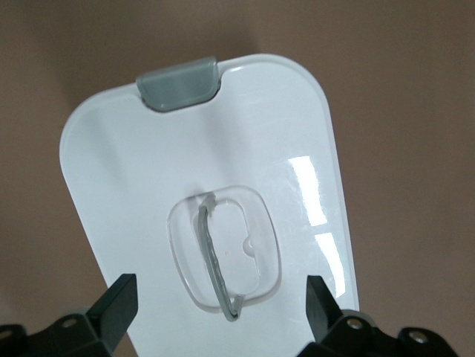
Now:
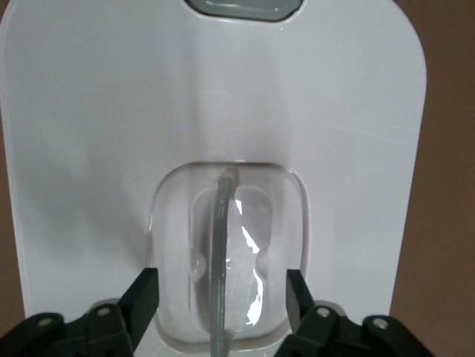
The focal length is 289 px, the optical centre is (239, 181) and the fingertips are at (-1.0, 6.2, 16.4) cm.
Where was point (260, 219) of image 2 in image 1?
[238, 221]
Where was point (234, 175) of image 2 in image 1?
[210, 203]
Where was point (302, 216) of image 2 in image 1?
[267, 213]
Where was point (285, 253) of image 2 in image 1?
[262, 238]
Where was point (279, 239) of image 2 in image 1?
[255, 230]
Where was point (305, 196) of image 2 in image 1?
[263, 201]
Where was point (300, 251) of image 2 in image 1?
[273, 235]
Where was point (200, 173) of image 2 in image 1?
[192, 202]
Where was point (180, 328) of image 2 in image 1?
[209, 299]
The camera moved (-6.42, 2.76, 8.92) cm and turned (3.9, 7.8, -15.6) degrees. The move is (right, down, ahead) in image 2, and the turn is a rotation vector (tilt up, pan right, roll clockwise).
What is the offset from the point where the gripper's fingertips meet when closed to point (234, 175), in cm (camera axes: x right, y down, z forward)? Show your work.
Same point in image 1: (210, 203)
Lens distortion: small
With the camera's turn undone = (210, 203) rotated by (-3.9, -7.8, 15.6) degrees = (162, 209)
Parallax in x = 162 - 234 = -72 px
Pixels from centre = 162 - 239 = -77 px
Depth = (focal length × move right - pixels from centre × move ahead) / parallax = (289 × (-6.42) - (-77) × 8.92) / (-72) = (-1855.38 - (-686.84)) / (-72) = -1168.54 / (-72) = 16.2 cm
Right of the camera = (x - centre x) × depth / focal length = (234 - 239) × 16.2 / 289 = -0.3 cm
Down from the camera = (y - centre y) × depth / focal length = (175 - 181) × 16.2 / 289 = -0.3 cm
From the fingertips = (right, down, depth) - fingertips = (-0.3, -0.3, 16.2) - (-1.0, 6.2, 16.4) = (0.7, -6.5, -0.2) cm
Would closing now pinch that exact spot? no
